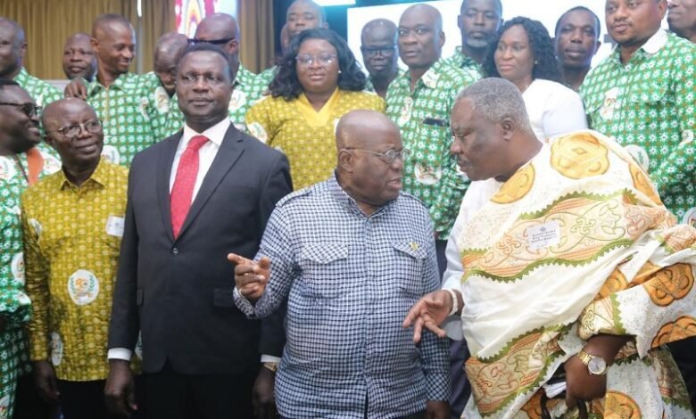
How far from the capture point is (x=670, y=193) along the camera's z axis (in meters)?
3.43

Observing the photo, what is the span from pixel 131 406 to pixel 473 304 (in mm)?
1494

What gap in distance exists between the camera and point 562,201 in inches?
93.4

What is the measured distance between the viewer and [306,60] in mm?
3994

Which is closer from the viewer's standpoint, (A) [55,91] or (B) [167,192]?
(B) [167,192]

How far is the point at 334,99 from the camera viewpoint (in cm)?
401

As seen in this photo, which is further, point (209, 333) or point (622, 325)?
point (209, 333)

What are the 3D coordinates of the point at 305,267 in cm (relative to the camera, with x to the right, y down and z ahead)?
(-14, 19, 269)

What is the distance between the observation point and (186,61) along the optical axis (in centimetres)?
336

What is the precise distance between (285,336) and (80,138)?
51.1 inches

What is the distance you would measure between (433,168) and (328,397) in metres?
1.62

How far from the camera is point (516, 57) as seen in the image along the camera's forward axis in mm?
3947

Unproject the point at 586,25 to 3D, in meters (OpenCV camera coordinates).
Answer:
(1.32, -1.02, 4.43)

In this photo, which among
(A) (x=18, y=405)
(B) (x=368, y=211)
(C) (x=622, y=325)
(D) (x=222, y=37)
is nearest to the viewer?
(C) (x=622, y=325)

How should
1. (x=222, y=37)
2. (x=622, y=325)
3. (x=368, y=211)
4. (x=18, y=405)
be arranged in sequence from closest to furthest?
(x=622, y=325) → (x=368, y=211) → (x=18, y=405) → (x=222, y=37)

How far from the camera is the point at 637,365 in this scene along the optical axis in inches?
92.5

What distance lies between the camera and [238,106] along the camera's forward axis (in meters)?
4.40

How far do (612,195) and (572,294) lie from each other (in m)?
0.31

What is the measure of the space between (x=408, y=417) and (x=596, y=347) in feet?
2.44

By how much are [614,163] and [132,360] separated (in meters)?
2.05

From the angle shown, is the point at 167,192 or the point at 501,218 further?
the point at 167,192

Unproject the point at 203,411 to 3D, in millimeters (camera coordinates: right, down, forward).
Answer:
(-542, 760, 3002)

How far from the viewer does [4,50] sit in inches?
186
